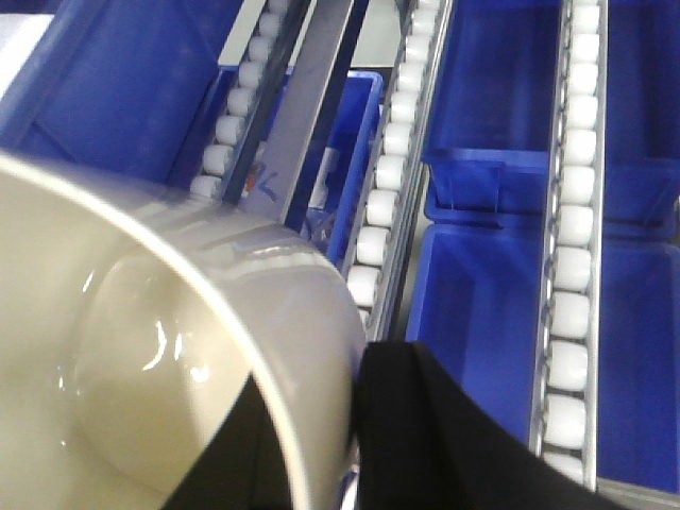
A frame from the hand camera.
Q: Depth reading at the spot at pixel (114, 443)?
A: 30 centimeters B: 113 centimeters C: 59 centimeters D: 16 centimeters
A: D
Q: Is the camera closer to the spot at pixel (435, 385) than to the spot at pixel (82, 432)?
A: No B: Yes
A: B
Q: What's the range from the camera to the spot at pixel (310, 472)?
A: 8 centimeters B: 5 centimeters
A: A
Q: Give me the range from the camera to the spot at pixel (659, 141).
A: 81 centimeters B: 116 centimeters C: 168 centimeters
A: A
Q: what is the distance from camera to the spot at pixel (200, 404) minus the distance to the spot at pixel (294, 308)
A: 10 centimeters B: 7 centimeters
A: B
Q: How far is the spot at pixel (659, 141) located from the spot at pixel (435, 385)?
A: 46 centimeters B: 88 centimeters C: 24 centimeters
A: B
